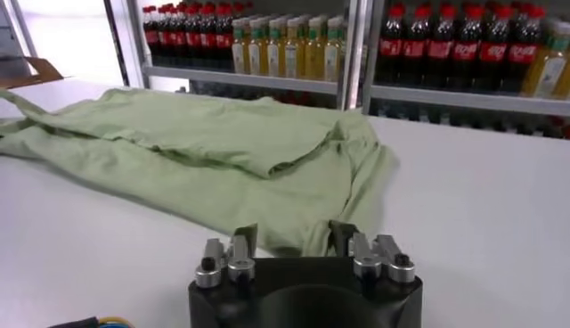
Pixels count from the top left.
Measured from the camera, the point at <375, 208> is 280 mm away.
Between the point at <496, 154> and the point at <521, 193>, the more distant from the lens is the point at <496, 154>.
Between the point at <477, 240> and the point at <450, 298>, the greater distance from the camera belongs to the point at <477, 240>.
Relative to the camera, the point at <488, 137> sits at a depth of 424 mm.
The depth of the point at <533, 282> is 204 mm.
